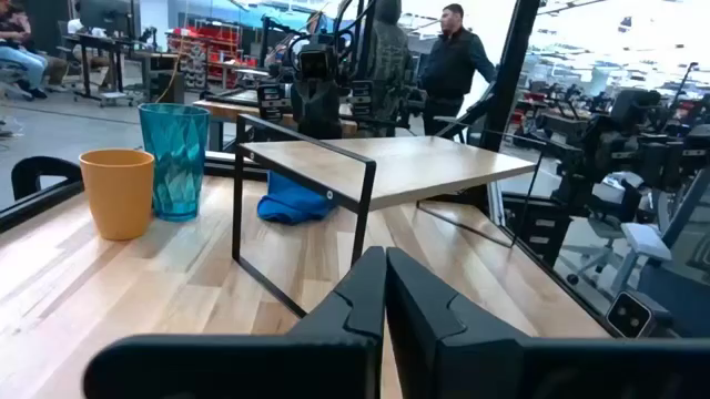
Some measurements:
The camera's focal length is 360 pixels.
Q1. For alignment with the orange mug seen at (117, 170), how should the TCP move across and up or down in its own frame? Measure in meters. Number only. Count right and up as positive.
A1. -0.287, -0.049

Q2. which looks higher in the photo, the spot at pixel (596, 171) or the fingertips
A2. the spot at pixel (596, 171)

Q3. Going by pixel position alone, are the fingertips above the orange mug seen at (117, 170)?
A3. no

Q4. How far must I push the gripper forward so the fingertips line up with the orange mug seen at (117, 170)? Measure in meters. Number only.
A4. 0.299

